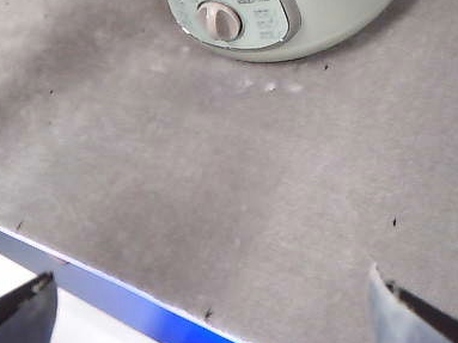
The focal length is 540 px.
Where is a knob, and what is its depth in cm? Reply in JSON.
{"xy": [220, 22], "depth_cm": 44.7}
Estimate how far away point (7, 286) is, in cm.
50.1
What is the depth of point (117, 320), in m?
0.45
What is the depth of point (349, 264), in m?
0.41
